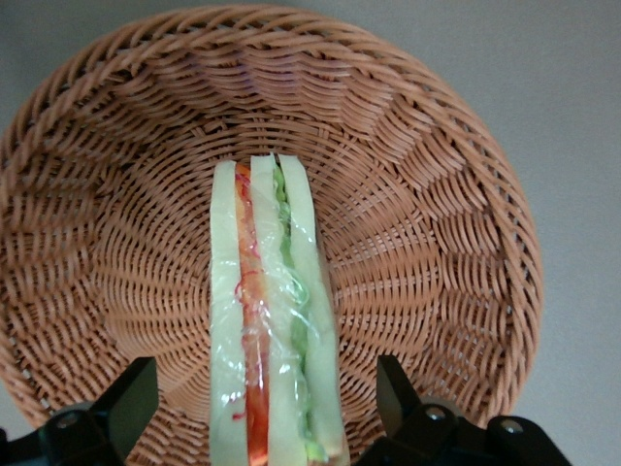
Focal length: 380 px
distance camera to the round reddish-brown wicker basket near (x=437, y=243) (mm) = 218
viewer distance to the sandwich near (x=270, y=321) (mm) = 145
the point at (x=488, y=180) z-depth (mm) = 166
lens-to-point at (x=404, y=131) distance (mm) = 180
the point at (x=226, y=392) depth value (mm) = 133
